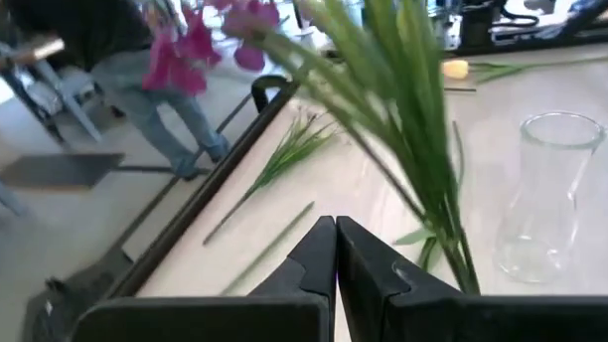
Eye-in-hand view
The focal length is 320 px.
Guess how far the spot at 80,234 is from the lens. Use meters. 2.001 meters.
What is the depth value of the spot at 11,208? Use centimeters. 239.3 centimeters.
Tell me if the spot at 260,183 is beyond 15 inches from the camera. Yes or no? Yes.
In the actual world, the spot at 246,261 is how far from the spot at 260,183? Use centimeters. 13.5 centimeters.
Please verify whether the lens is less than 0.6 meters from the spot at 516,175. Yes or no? Yes.
